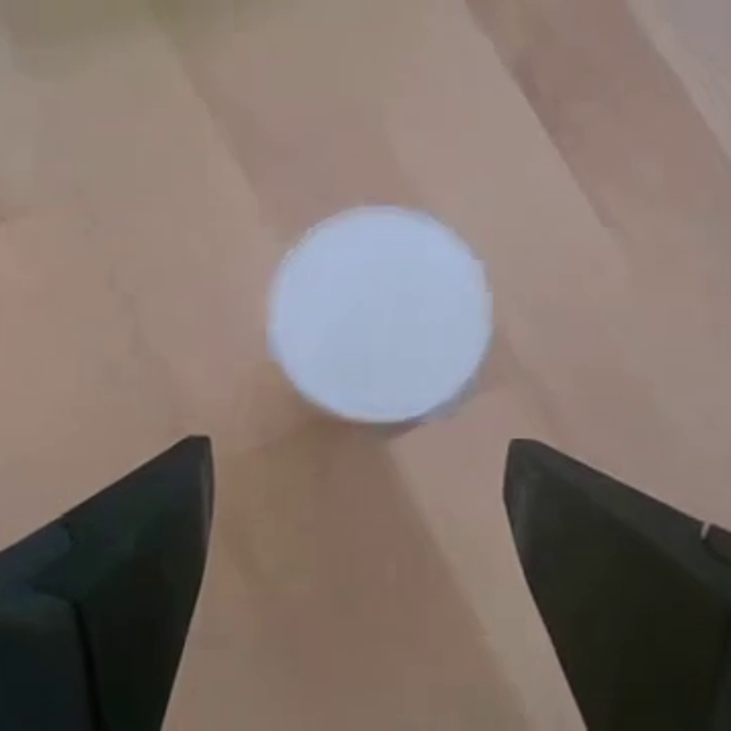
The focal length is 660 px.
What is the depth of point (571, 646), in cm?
8.5
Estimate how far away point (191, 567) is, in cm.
9.2
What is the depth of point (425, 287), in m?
0.15
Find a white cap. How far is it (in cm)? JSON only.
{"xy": [382, 297], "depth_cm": 14.6}
